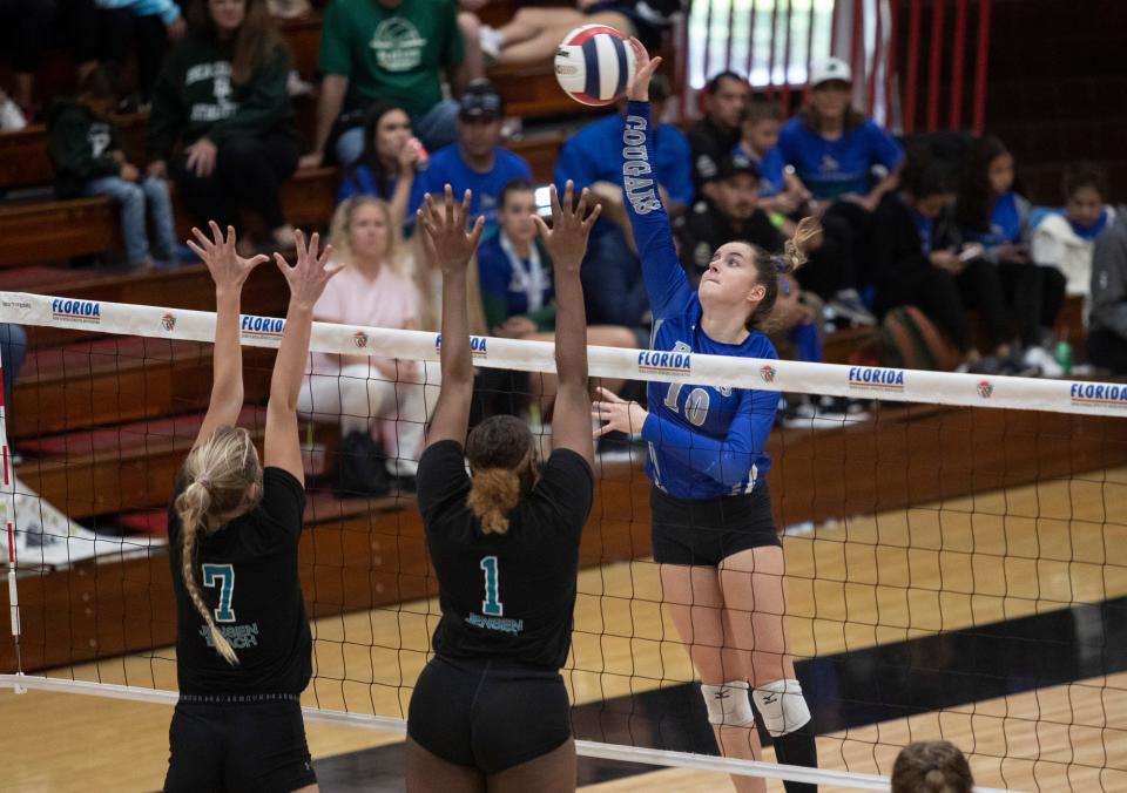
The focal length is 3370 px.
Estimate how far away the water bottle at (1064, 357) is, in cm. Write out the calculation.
Endpoints: (1062, 340), (1063, 374)
Real size ~ 23.0 cm
Apparent size = sqrt((1063 - 1062)**2 + (374 - 340)**2) = 34 px
Depth = focal length * real size / apparent size = 3370 * 23.0 / 34 = 2279.7 cm
